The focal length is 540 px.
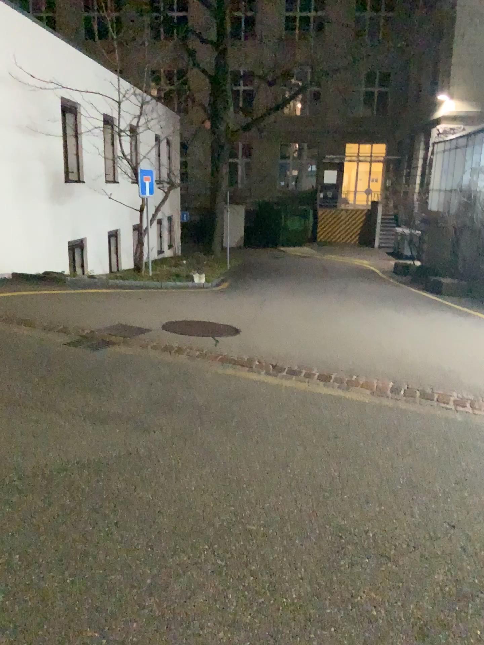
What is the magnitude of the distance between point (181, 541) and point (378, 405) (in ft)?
7.77

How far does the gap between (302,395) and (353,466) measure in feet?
4.01

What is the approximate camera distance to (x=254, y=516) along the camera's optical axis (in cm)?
280

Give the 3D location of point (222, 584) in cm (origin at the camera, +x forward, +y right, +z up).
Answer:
(230, -8, -115)

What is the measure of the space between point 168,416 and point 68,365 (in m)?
1.41

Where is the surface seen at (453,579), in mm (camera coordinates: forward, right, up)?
(2436, 966, -1200)

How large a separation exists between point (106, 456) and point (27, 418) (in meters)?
0.81

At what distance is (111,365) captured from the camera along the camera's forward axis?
499 cm

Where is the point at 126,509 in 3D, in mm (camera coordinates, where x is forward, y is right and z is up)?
(2779, -595, -1003)

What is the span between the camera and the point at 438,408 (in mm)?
4410

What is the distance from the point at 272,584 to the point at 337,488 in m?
0.91

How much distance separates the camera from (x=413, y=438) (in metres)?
3.83

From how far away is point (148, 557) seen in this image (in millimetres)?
2430

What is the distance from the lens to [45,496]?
112 inches

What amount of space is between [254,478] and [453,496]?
45.5 inches

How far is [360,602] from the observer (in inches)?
89.0

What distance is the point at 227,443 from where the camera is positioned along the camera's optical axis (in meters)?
3.60

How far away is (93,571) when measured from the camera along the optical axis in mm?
2314
